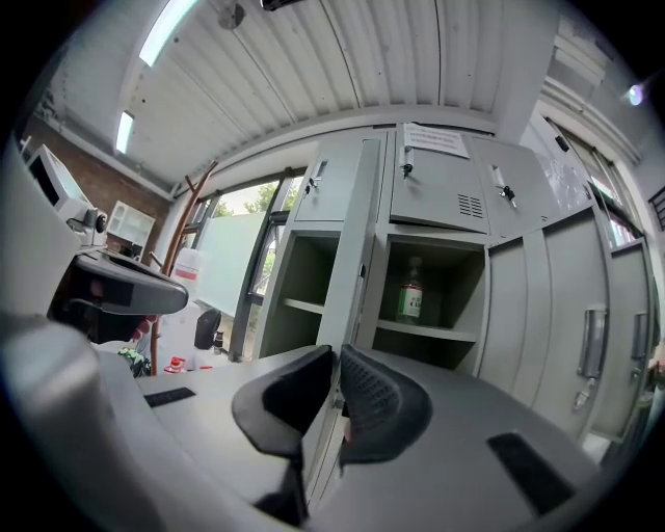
the green bottle @ 414,294-pixel 237,263 closer to camera = green bottle @ 414,294
pixel 245,357 distance from lens (cm) = 142.5
closest between pixel 451,269 and pixel 230,330 = pixel 451,269
pixel 277,344 behind pixel 413,212 (depth) (cm) = 13.1
the green bottle @ 414,294 to pixel 277,344 dist (cm) = 45.0
pixel 415,248–pixel 237,263 distance (cm) = 194.0
